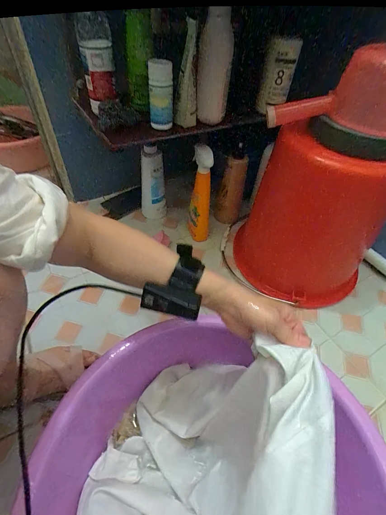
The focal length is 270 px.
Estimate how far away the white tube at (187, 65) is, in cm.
52.7
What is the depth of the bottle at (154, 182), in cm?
78.6
